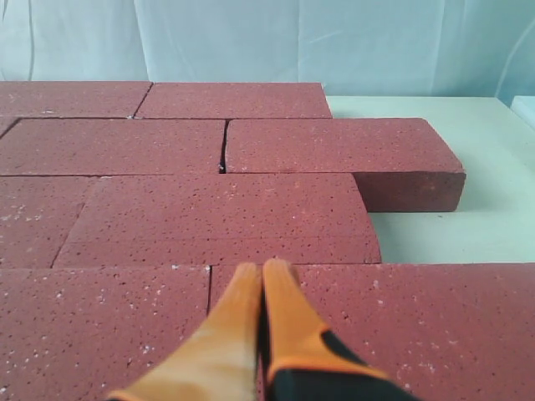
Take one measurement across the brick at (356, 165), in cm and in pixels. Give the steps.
Real size ≈ 22.9 cm
Opposite edges: (226, 165), (461, 165)
Apparent size = 461 − 226 = 235 px
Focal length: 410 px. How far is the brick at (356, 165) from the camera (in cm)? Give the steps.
Distance = focal length × real size ÷ apparent size = 410 × 22.9 ÷ 235 = 40.0 cm
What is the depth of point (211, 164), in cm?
40.3
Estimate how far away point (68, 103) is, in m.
0.52
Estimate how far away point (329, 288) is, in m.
0.27
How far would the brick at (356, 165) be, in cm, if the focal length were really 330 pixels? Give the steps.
Distance = focal length × real size ÷ apparent size = 330 × 22.9 ÷ 235 = 32.2 cm
